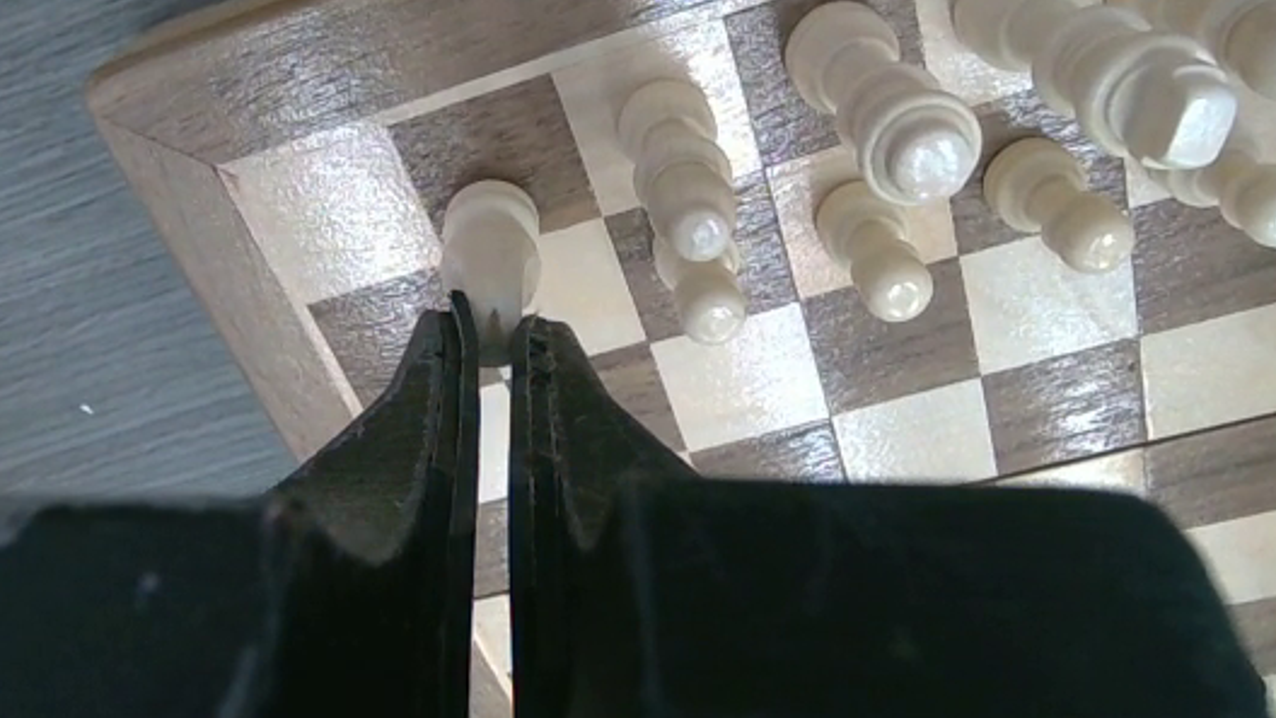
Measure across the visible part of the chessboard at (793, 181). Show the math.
True span ≈ 18.5 cm
Endpoints: (131, 181), (1151, 181)
Apparent span = 1151 - 131 = 1020 px
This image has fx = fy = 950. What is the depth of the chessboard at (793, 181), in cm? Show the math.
Distance = focal length × true span / apparent span = 950 × 18.5 / 1020 = 17.2 cm
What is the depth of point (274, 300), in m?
0.186
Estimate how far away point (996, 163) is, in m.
0.166
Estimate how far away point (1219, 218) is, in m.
0.172
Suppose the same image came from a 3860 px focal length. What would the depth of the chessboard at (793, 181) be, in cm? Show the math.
Distance = focal length × true span / apparent span = 3860 × 18.5 / 1020 = 70.0 cm
